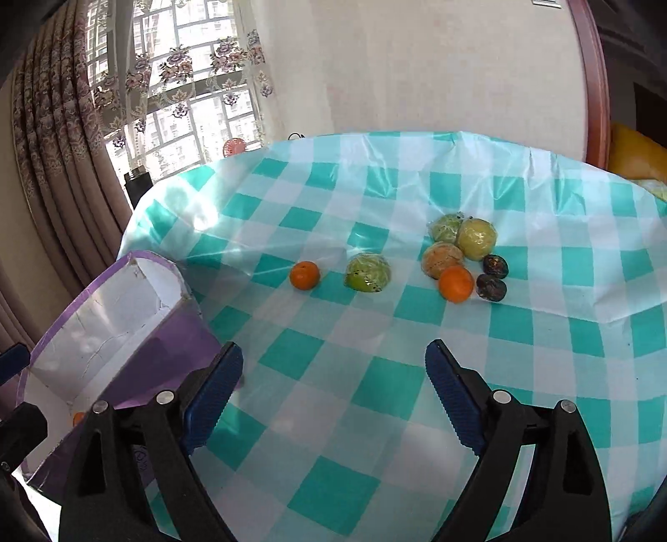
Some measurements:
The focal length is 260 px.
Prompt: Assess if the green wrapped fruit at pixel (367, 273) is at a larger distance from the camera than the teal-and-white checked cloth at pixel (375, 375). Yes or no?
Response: yes

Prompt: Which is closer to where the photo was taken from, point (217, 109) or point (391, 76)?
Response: I'd say point (391, 76).

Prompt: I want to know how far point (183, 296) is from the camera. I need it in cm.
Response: 17.9 cm.

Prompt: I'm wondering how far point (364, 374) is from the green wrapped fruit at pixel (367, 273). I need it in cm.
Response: Around 12.9 cm, point to point.

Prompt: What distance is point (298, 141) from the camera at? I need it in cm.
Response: Approximately 46.0 cm.

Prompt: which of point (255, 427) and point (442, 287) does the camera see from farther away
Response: I'd go with point (442, 287).

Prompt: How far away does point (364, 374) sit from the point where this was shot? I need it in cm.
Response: Estimated at 23.3 cm.

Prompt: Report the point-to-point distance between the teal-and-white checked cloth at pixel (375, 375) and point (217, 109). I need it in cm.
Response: My estimate is 122.8 cm.

